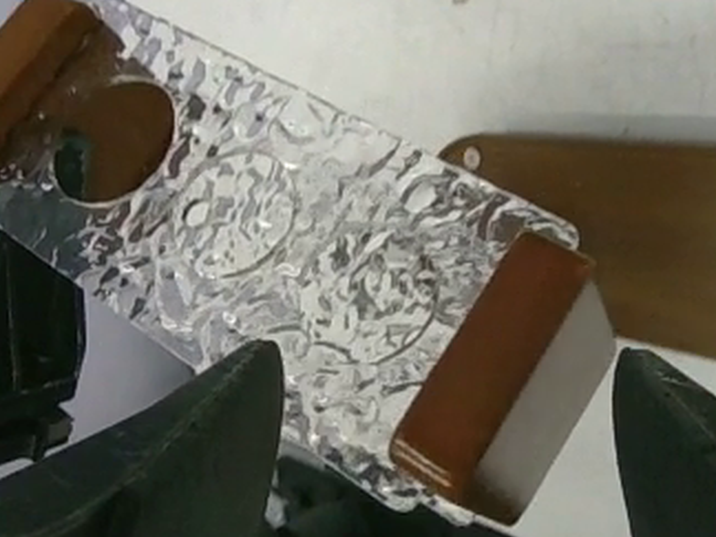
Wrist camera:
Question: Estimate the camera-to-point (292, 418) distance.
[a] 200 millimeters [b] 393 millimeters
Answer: a

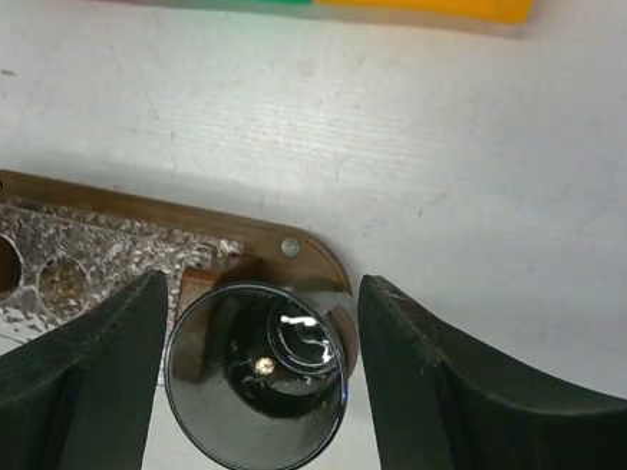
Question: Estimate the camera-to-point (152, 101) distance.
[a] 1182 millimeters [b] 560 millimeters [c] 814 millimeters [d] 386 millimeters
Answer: d

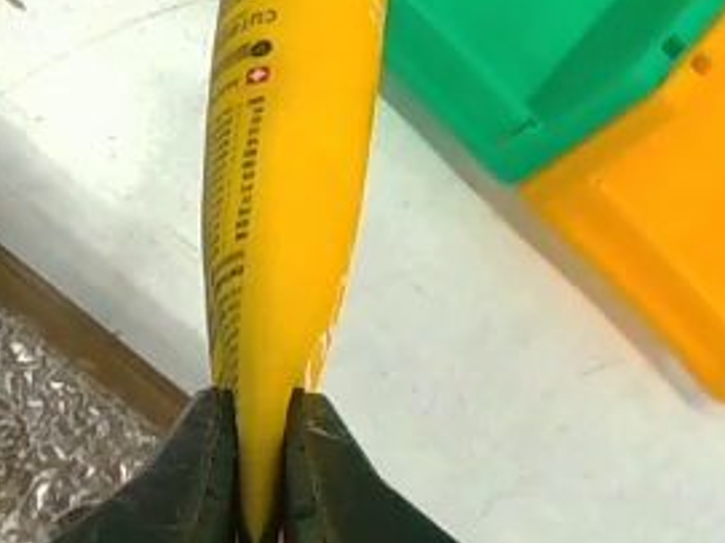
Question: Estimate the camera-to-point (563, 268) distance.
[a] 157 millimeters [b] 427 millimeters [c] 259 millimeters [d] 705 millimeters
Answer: b

